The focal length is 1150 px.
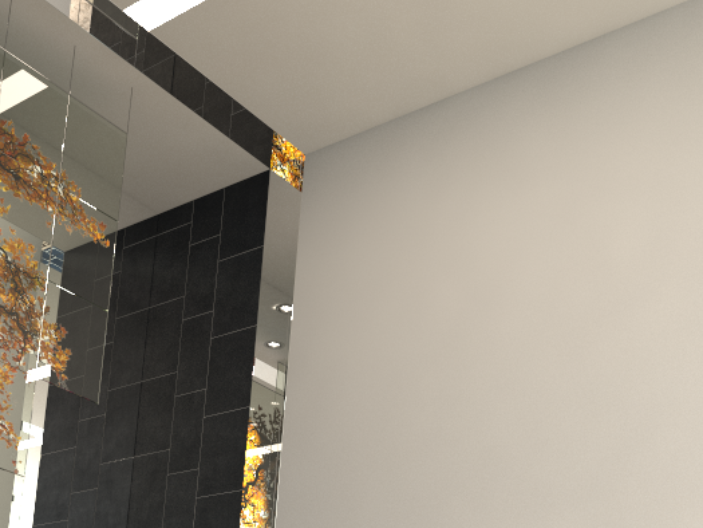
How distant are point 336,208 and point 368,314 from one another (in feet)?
2.76

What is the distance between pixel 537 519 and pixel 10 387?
9.40ft

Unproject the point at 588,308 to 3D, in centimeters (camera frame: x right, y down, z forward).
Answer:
(122, 24, 631)

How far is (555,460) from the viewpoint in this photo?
237 inches

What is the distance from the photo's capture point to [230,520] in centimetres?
721

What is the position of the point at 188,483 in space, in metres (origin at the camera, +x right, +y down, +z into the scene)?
(-1.07, 1.38, 7.59)

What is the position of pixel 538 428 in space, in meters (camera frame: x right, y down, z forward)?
(0.99, 0.83, 6.17)

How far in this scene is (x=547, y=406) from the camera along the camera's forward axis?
6194mm

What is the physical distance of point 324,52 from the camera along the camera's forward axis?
23.8 feet

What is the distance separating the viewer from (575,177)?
672 centimetres

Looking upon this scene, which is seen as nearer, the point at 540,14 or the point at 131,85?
the point at 540,14

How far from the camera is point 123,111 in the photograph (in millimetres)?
7809

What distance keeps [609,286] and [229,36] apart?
2567 millimetres

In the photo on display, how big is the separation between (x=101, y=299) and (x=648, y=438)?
125 inches

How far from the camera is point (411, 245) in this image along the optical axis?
724 centimetres

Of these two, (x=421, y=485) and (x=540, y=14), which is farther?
(x=540, y=14)

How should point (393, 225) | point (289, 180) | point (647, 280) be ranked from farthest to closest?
1. point (289, 180)
2. point (393, 225)
3. point (647, 280)

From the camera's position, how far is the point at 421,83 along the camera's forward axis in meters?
7.44

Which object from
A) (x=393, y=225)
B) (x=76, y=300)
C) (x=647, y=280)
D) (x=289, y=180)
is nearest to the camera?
(x=647, y=280)

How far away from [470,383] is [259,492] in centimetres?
155

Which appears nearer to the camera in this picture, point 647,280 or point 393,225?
point 647,280

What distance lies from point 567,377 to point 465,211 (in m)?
1.32

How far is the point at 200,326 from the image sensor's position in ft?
26.6
